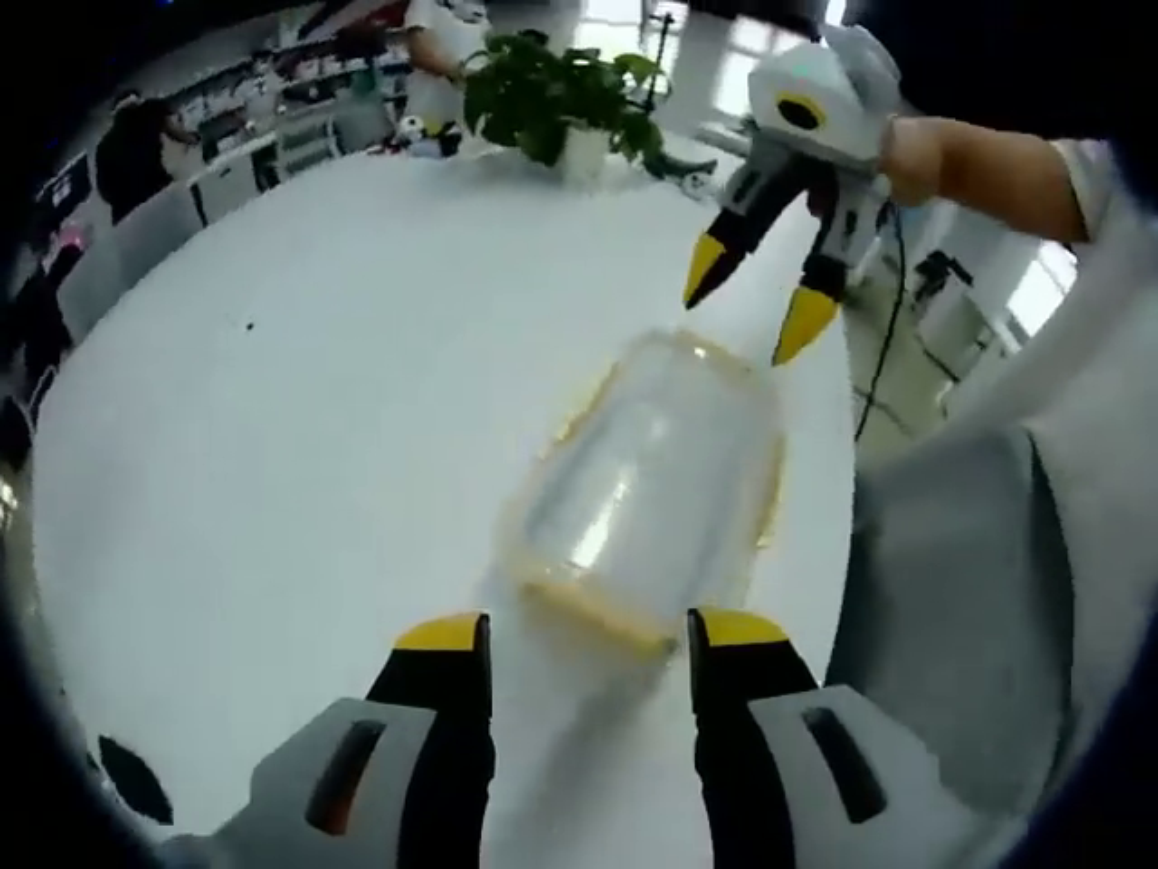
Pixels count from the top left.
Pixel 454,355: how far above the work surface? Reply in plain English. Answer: It's 0.0 cm up.
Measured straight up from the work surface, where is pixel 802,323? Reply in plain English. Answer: It's 12.5 cm up.
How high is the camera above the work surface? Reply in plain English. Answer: It's 21.3 cm up.
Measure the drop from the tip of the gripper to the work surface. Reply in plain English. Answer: The drop is 8.4 cm.
